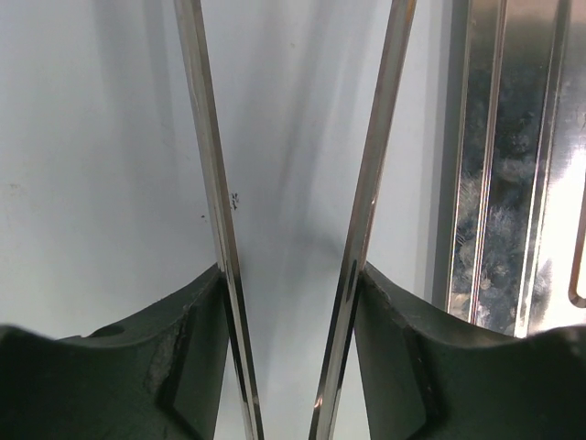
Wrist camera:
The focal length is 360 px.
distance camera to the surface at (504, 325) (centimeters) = 16.8
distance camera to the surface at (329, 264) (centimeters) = 15.7
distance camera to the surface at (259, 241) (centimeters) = 15.3
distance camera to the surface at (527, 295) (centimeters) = 16.6
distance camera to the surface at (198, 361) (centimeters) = 9.5
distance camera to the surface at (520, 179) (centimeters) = 15.3
